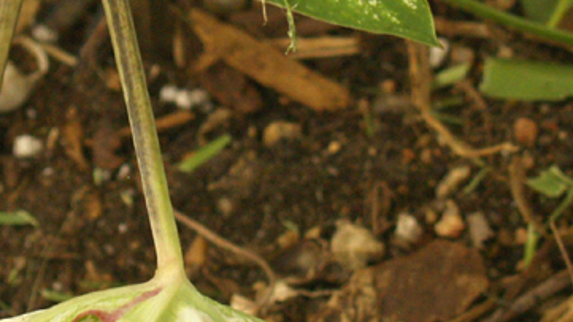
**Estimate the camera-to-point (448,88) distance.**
roughly 33.7 cm

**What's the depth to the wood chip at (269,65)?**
roughly 34.2 cm

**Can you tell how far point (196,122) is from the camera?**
roughly 34.2 cm

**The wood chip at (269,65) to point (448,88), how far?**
roughly 3.4 cm

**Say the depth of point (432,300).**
roughly 30.7 cm

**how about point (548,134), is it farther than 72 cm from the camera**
no

